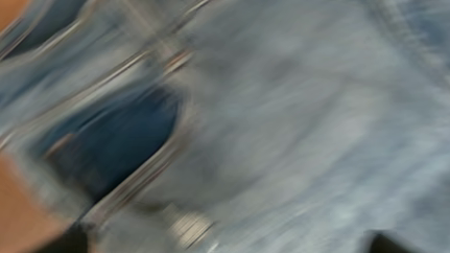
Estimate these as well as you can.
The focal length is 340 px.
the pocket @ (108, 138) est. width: 4 centimetres.
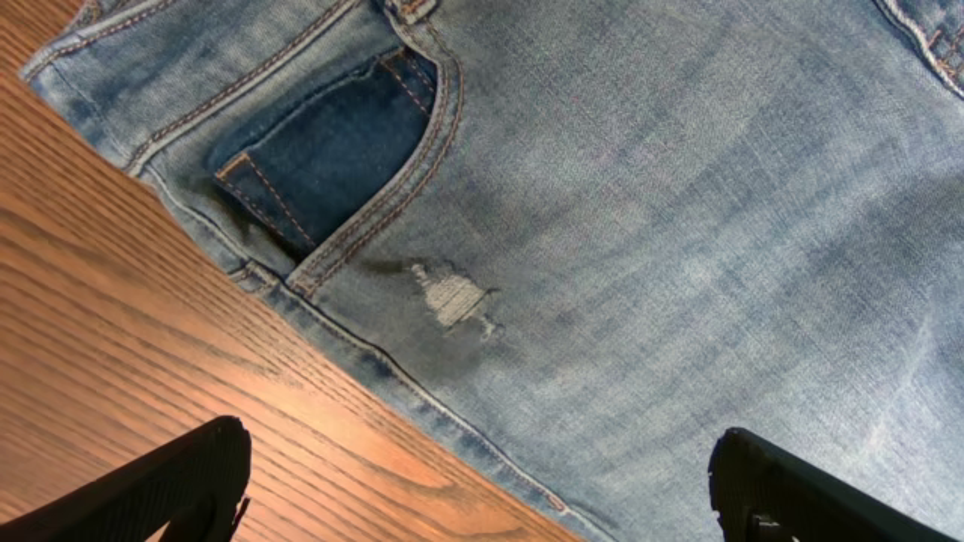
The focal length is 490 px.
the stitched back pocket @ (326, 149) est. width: 4 centimetres.
